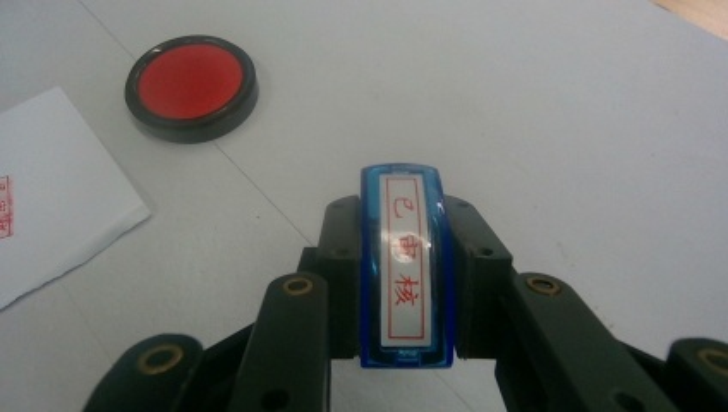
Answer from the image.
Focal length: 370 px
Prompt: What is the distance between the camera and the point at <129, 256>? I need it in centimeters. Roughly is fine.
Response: ~17 cm

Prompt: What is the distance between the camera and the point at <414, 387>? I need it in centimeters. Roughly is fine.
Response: ~15 cm

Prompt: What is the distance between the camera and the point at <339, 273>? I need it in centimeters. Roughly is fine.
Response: ~8 cm

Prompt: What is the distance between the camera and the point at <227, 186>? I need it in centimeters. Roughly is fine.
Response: ~19 cm

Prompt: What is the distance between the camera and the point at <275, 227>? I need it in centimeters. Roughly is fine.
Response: ~18 cm

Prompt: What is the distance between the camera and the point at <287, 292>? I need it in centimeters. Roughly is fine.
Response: ~7 cm

